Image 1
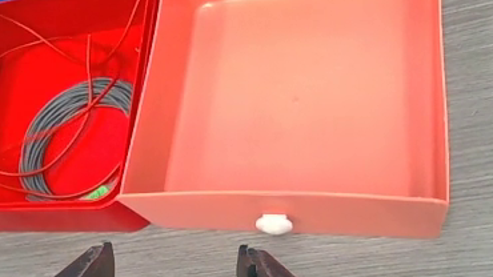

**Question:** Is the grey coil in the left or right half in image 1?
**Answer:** Left.

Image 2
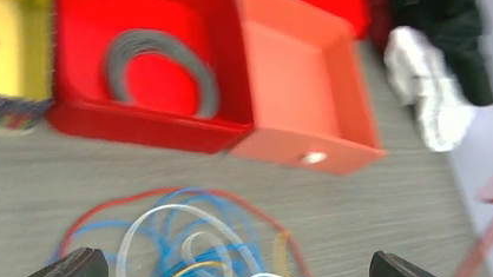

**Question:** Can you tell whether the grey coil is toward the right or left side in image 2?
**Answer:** Left.

